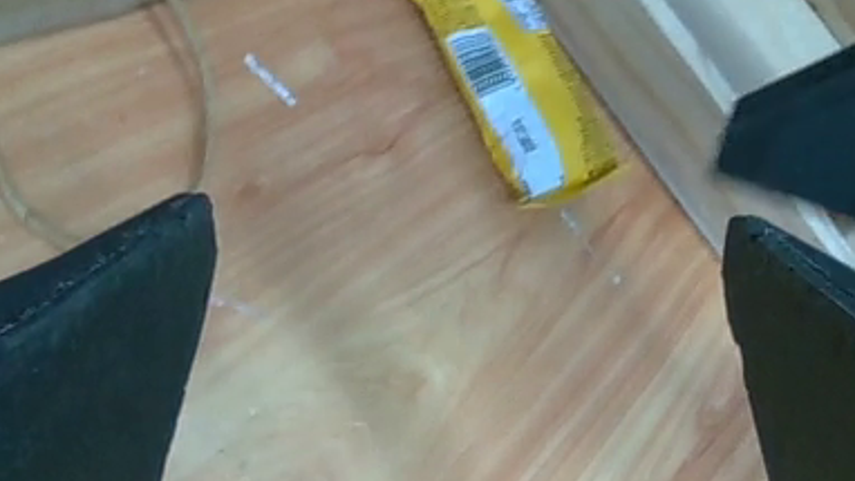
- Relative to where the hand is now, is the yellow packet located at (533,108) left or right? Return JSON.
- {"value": "right"}
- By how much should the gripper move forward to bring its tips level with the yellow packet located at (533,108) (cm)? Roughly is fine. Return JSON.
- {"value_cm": 16}
